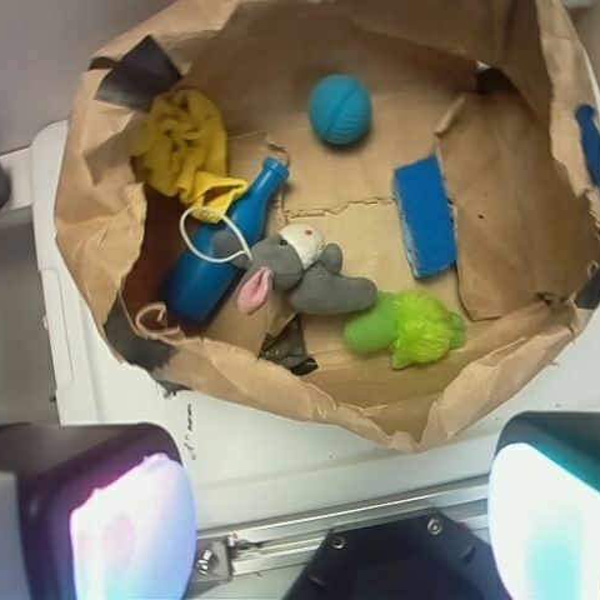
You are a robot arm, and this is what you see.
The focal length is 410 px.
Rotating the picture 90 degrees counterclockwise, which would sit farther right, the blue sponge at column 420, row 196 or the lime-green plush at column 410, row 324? the lime-green plush
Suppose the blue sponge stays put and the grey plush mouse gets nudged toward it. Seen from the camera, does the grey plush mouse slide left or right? right
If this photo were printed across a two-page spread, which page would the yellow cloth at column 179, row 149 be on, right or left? left
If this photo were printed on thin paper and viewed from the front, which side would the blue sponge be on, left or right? right
